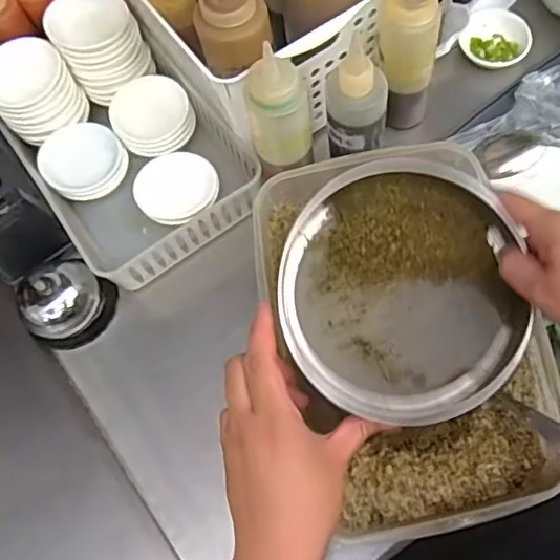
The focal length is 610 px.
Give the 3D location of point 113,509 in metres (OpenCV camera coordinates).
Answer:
(-0.130, 0.182, 0.508)

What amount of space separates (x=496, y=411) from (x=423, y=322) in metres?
0.084

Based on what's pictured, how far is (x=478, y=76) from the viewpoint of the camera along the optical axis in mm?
616

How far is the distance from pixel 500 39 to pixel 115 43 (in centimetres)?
38.0

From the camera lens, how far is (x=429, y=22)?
19.03 inches

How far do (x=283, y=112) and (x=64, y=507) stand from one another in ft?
1.166

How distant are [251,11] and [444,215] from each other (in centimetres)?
21.0

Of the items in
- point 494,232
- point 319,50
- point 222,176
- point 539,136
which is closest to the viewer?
point 494,232

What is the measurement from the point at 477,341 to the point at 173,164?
31.8 cm

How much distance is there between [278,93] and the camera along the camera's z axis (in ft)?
1.491

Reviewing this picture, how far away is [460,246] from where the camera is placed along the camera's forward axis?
16.58 inches

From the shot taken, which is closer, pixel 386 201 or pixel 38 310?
pixel 386 201

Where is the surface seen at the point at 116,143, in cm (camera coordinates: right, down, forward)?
(-15.0, -12.8, 59.2)

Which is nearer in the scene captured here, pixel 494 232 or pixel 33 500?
pixel 494 232

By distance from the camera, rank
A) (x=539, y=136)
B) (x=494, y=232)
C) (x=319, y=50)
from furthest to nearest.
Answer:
(x=539, y=136) → (x=319, y=50) → (x=494, y=232)

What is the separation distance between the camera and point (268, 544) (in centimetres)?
34.9

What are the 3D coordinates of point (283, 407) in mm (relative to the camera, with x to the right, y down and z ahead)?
(3, 76, 371)

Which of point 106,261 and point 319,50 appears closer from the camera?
point 319,50

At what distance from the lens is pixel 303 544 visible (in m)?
0.349

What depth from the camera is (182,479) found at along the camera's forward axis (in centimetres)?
50.0

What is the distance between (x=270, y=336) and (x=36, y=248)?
28.9 centimetres

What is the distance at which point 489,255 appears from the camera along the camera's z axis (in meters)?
0.420

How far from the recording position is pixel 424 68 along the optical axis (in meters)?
0.519
